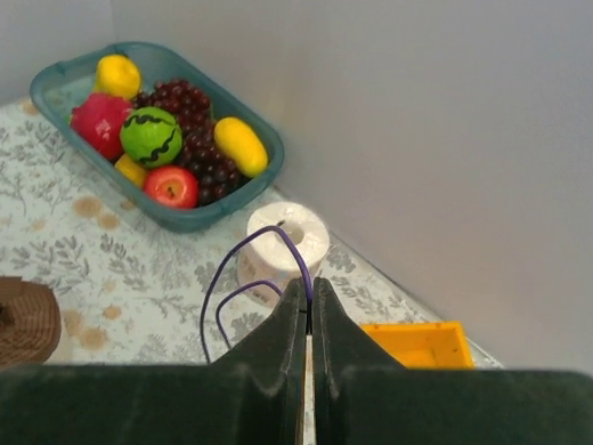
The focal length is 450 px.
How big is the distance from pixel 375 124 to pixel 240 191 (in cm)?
20.8

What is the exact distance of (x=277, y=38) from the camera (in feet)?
2.072

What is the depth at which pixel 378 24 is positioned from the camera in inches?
20.66

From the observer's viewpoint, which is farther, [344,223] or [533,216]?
[344,223]

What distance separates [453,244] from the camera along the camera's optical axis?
2.024 feet

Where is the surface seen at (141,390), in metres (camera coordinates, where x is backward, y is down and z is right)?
(-0.033, 0.012, -0.011)

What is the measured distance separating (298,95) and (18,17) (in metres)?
0.460

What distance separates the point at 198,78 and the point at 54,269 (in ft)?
1.250

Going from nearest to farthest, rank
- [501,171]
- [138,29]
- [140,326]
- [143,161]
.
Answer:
[501,171]
[140,326]
[143,161]
[138,29]

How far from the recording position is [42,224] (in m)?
0.629

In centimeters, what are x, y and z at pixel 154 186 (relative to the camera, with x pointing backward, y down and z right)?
(-62.5, -4.9, -19.5)

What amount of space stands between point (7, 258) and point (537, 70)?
664 millimetres

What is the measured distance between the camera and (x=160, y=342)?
567mm

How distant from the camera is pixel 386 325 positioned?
565mm

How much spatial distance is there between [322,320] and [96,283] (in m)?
0.564

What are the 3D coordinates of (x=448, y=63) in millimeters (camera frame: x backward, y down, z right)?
(-494, -178, 170)

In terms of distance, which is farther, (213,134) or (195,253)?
(213,134)

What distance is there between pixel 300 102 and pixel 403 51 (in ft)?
0.618

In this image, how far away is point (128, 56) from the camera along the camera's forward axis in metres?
0.775

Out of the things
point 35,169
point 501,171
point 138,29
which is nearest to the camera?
point 501,171

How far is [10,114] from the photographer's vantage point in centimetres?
73.2

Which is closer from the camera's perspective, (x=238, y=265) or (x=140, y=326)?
(x=140, y=326)

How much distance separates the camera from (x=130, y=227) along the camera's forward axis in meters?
0.657
